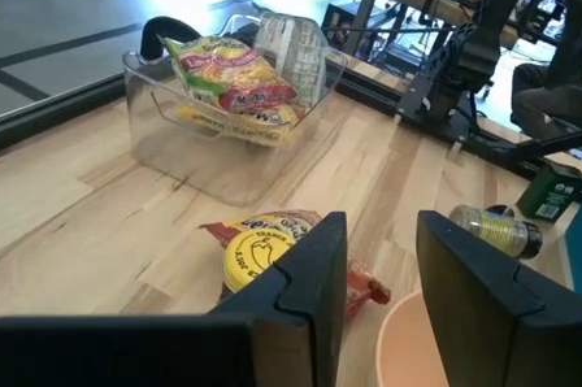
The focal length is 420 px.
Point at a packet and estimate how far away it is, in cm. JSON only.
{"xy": [230, 77], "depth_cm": 45.6}
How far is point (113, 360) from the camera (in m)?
0.035
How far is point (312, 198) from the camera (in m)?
0.479
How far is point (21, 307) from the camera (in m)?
0.284
